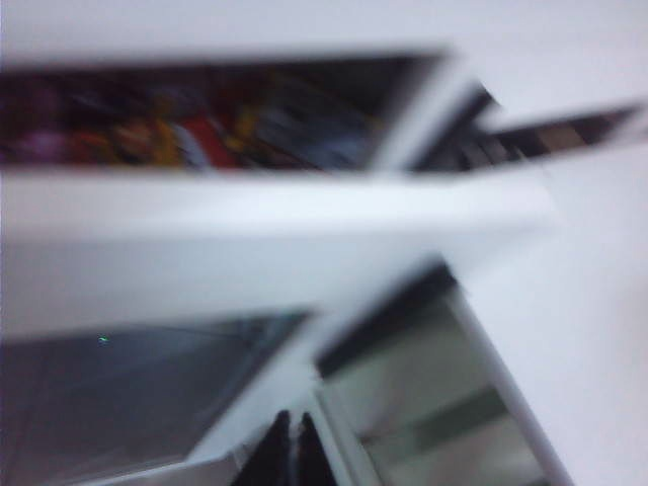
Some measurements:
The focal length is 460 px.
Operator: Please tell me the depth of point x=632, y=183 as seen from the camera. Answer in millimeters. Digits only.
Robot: 417
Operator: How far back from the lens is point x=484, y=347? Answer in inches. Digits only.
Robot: 11
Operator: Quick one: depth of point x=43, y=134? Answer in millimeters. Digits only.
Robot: 422
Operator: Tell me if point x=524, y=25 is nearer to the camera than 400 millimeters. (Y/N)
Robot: Y
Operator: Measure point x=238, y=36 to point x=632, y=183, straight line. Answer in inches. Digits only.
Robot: 16
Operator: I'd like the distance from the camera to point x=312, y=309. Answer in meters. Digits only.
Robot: 0.21
